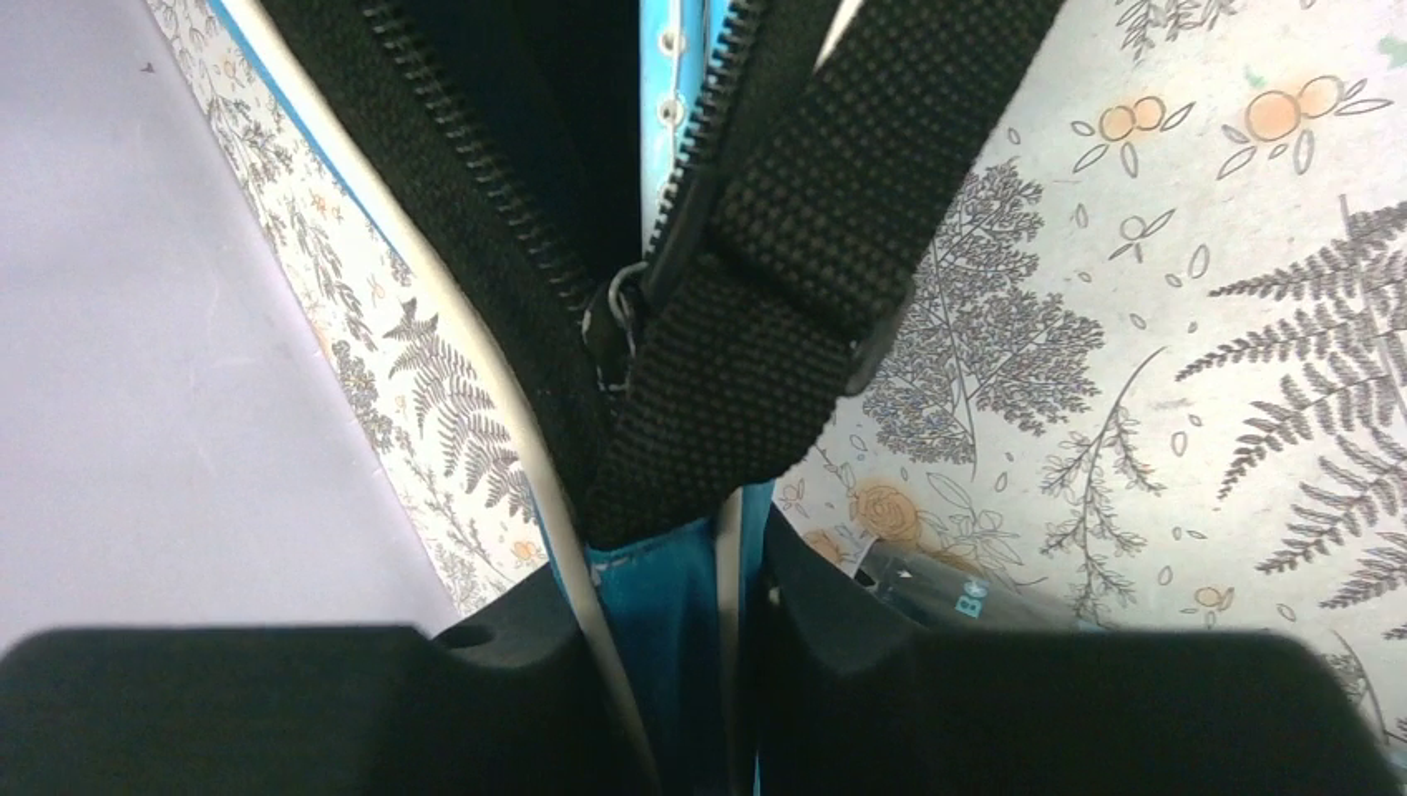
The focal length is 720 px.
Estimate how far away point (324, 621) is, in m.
0.47
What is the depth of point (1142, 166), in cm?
21.0
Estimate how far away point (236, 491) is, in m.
0.45
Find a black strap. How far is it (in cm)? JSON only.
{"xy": [837, 194], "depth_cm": 6.9}
